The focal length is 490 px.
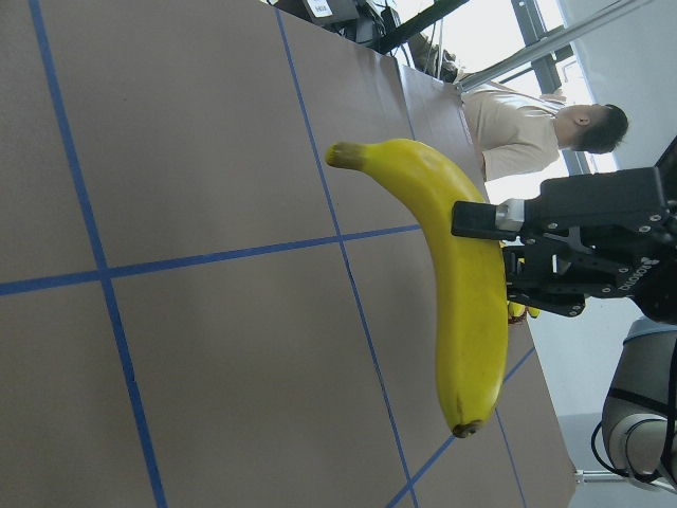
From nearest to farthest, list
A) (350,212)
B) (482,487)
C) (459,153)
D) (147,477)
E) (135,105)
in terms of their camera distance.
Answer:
(147,477), (135,105), (350,212), (482,487), (459,153)

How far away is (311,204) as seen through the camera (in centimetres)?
74.4

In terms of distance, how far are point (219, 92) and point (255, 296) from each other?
0.28 m

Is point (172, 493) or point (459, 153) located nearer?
point (172, 493)

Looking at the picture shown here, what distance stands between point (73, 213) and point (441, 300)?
34.4cm

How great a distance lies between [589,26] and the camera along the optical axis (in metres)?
1.22

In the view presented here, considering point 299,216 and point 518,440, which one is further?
point 518,440

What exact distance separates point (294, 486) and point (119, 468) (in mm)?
221

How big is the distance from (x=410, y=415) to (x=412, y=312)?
7.24 inches

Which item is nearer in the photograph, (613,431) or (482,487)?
(613,431)

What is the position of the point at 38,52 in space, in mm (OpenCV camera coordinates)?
(-286, -194, 466)

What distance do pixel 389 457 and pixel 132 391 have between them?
0.43 meters

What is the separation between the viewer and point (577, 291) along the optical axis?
339 millimetres

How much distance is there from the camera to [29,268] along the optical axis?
16.17 inches

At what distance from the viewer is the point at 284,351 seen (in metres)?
0.62

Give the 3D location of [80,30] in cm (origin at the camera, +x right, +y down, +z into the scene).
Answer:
(-26.8, -23.5, 50.8)

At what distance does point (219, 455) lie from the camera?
1.662 ft

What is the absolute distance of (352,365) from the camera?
72.1 centimetres

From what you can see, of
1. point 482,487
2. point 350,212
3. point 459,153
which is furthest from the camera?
point 459,153

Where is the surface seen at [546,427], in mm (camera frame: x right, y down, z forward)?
(555, 457, 1310)

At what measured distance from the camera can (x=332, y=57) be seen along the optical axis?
3.005 ft

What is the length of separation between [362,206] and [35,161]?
52.5cm

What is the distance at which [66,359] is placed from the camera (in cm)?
41.4
